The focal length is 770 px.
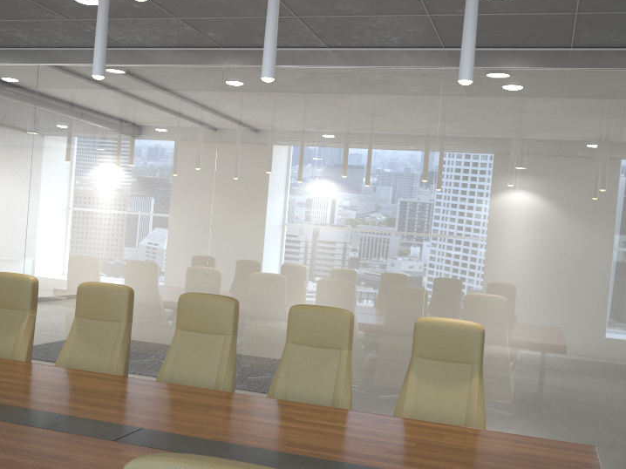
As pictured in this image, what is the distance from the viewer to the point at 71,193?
7530 millimetres

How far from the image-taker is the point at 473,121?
646 centimetres

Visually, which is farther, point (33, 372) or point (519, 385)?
point (519, 385)

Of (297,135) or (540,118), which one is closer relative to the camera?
(540,118)

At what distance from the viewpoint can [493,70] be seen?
6.43 metres

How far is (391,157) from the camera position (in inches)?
262

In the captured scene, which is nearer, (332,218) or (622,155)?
(622,155)

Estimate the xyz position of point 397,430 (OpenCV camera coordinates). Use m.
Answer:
(0.43, 1.00, 3.93)

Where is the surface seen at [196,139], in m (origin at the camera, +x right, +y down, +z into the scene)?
(-1.08, -0.88, 7.17)

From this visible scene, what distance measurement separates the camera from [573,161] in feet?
20.5

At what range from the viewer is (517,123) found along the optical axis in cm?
636

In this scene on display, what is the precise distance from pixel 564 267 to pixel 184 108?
12.0 feet

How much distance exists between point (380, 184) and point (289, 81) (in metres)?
1.25

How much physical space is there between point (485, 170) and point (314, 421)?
3198 millimetres

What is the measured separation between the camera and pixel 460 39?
622 cm

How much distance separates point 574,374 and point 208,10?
13.2 feet

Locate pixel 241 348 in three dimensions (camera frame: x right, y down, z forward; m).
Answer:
(-0.65, 1.03, 6.98)

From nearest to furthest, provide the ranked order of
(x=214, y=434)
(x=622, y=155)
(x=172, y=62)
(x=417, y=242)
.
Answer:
(x=214, y=434)
(x=622, y=155)
(x=417, y=242)
(x=172, y=62)

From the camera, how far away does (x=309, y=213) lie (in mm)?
6837

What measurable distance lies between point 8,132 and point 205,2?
3149mm

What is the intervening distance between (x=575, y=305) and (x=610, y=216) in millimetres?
749

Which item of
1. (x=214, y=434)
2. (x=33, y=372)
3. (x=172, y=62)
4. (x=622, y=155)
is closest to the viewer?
(x=214, y=434)

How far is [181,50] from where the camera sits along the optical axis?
7.20 meters
